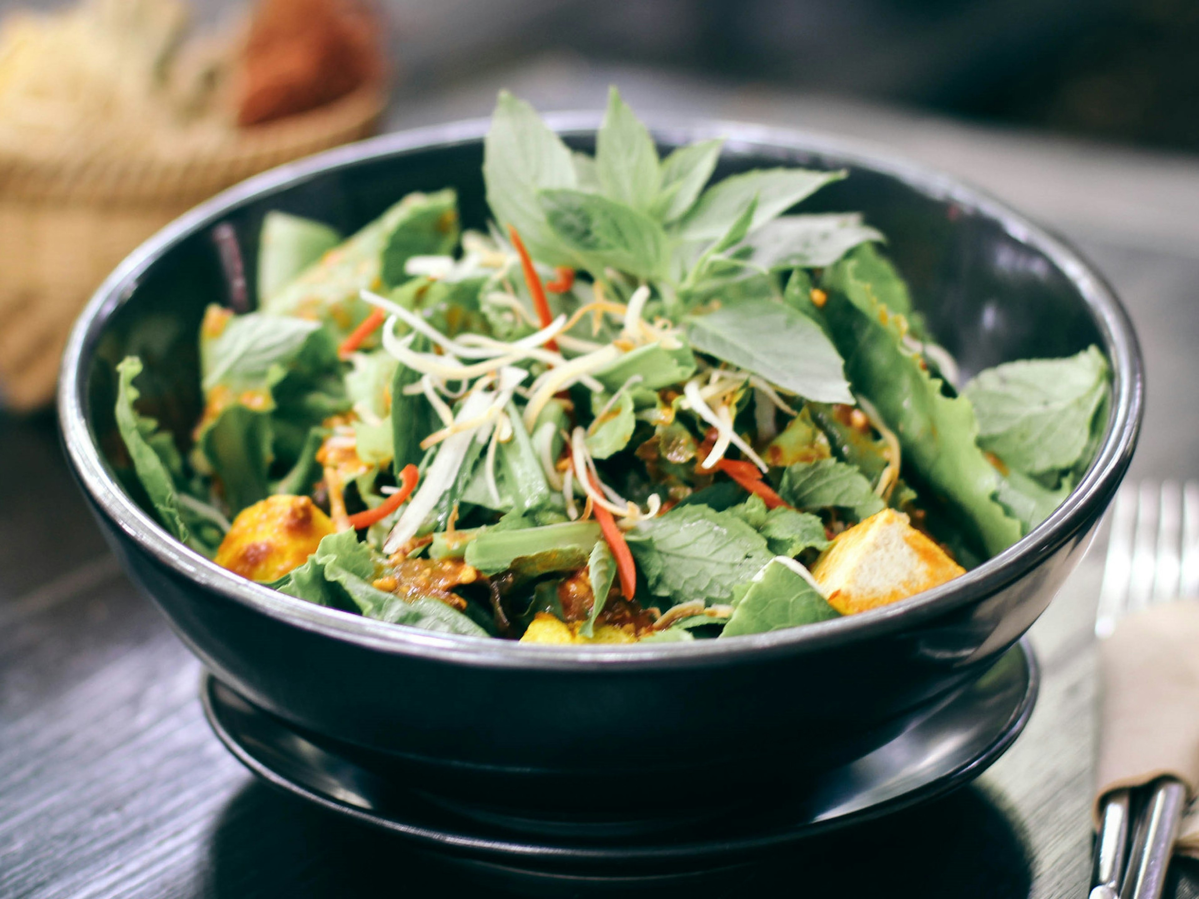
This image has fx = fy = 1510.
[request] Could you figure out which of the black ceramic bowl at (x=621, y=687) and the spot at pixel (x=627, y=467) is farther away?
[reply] spot at pixel (x=627, y=467)
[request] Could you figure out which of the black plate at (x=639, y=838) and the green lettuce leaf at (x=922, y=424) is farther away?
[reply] green lettuce leaf
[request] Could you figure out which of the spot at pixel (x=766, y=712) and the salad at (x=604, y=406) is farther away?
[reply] salad at (x=604, y=406)
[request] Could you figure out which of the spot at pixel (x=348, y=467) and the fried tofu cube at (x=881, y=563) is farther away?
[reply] spot at pixel (x=348, y=467)
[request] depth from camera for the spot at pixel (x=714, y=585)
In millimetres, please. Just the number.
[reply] 301
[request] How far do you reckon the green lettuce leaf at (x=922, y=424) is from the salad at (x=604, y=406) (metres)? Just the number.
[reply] 0.070
